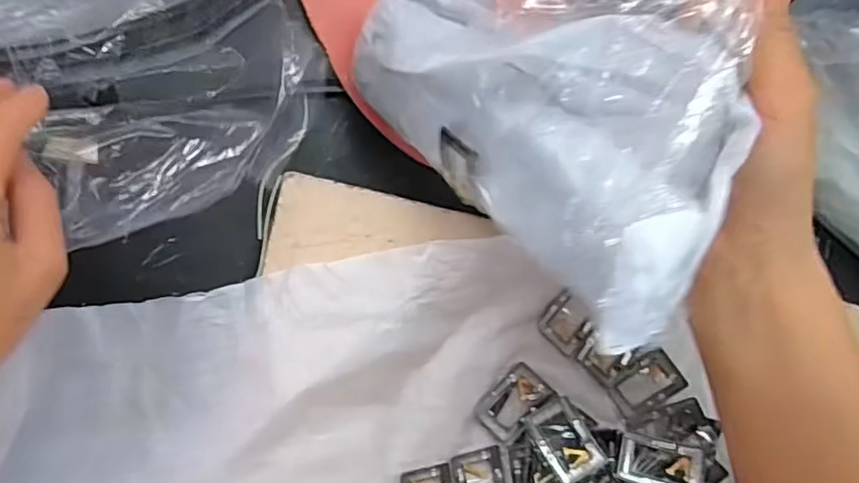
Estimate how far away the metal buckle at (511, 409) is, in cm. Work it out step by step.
Edge pixels: (539, 375), (486, 430)
Physical size ≈ 4.4 cm
Apparent size = √((539 − 486)² + (430 − 375)²) = 76 px
Focal length ≈ 610 px
Distance from the camera = focal length × physical size ÷ apparent size = 610 × 4.4 ÷ 76 = 35.3 cm
